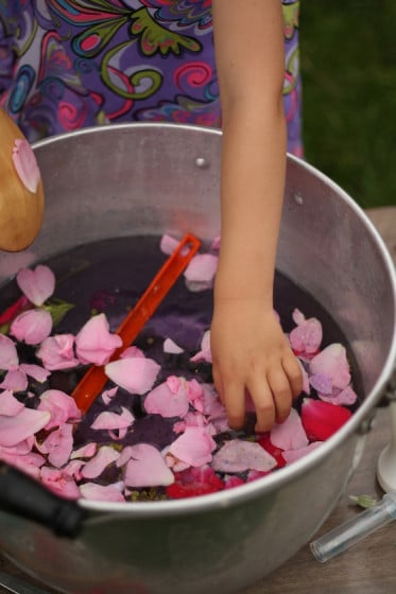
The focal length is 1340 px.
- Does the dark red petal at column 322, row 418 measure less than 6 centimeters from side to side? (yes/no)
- Yes
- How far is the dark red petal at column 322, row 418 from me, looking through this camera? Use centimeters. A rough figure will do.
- 106 centimeters
